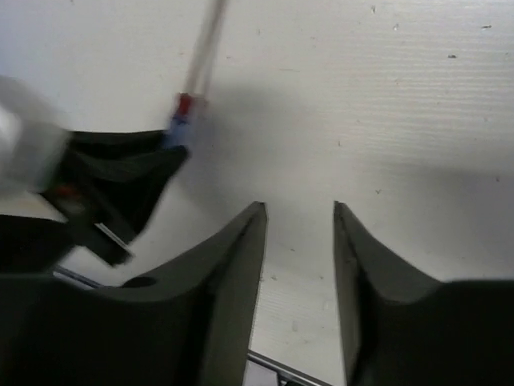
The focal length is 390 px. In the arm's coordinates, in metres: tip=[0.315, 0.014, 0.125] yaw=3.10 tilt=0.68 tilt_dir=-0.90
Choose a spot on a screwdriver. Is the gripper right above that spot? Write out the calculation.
Screwdriver: at (200, 50)
Spot straight below the gripper: (394, 132)
Error right in the picture ≈ -0.152 m
Error up in the picture ≈ 0.041 m
Picture right, in the arm's axes = (cos(yaw), sin(yaw)) = (cos(3.10), sin(3.10)) = (-0.999, 0.042)
Picture up, in the arm's axes = (-sin(yaw), cos(yaw)) = (-0.042, -0.999)
Move = error right × picture right + error up × picture up = -0.152 × (-0.999, 0.042) + 0.041 × (-0.042, -0.999) = (0.150, -0.047) m
Target = tip + move = (0.315, 0.014) + (0.150, -0.047) = (0.465, -0.033) m
Length of the move = √(0.150² + (-0.047)²) = 0.157 m
Lined up (within 0.02 m)? 0.157 ≥ 0.02, so no
